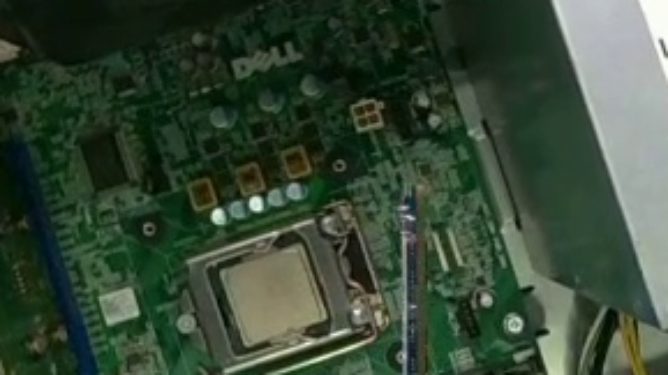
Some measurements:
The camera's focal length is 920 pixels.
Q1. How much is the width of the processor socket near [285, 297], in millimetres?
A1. ~65 millimetres

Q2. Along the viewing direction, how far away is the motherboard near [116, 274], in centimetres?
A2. ~34.2 centimetres

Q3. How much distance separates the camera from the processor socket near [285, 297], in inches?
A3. ~13.2 inches

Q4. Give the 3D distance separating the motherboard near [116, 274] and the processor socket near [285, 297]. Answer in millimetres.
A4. ~64 millimetres

